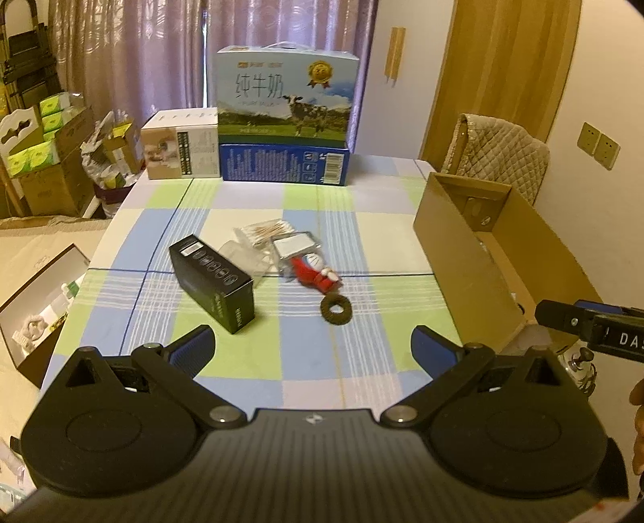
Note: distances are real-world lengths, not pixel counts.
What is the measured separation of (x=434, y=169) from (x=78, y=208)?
4.463 feet

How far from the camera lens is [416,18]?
0.738 m

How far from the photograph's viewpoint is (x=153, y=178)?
2.047 ft

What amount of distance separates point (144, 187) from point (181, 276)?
344mm

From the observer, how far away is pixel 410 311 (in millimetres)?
436

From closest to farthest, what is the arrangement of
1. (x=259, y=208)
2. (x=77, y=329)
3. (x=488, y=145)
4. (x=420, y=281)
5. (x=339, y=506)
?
(x=339, y=506), (x=77, y=329), (x=420, y=281), (x=259, y=208), (x=488, y=145)

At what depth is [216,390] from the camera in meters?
0.318

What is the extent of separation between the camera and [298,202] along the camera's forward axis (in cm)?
61.1

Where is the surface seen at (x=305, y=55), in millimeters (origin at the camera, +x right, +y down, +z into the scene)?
(-15, -373, 473)

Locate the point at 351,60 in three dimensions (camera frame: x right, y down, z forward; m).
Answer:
(0.071, -0.370, 0.483)

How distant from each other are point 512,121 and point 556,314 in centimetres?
89.7

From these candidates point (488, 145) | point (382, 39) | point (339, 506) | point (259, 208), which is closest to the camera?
point (339, 506)

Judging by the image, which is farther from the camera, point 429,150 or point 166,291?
point 429,150

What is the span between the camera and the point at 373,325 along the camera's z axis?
412 mm

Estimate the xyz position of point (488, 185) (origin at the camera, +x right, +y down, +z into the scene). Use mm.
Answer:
(348, -139, 517)

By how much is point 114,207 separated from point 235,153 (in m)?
0.798

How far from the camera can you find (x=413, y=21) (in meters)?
0.765

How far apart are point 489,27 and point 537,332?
2.646ft

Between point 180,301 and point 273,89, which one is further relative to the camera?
point 273,89

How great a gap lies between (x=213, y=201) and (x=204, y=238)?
0.116 meters

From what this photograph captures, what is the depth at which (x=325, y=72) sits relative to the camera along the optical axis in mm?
498

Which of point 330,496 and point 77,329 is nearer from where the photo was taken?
point 330,496

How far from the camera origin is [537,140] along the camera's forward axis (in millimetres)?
762
